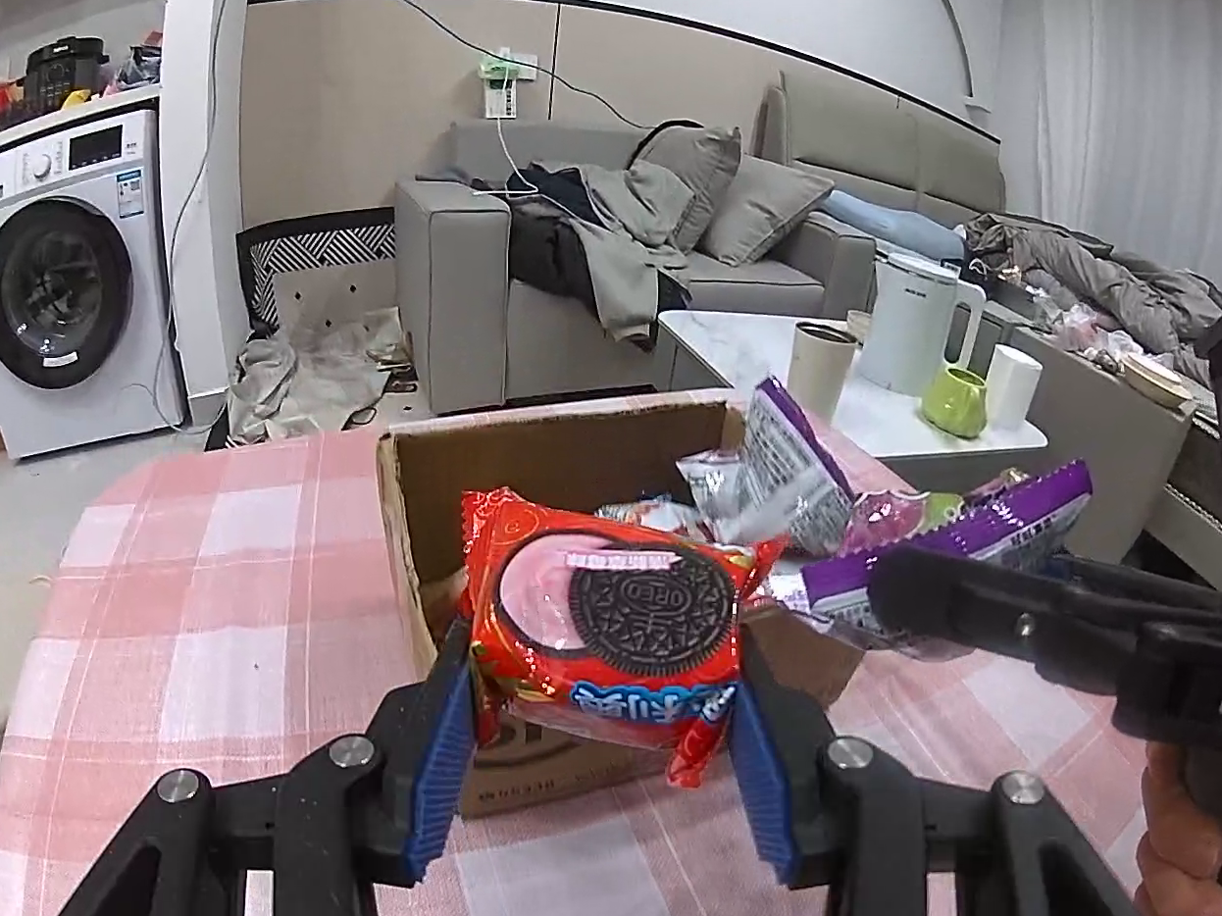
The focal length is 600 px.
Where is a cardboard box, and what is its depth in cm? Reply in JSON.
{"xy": [577, 456], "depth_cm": 40.5}
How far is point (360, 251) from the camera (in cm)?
219.3
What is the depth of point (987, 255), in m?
2.354
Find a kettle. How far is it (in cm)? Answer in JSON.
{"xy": [920, 292], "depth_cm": 110.5}
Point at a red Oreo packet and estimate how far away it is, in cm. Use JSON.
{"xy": [604, 629], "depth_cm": 11.6}
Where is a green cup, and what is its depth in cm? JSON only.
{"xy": [952, 403], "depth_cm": 102.8}
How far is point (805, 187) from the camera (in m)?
2.115
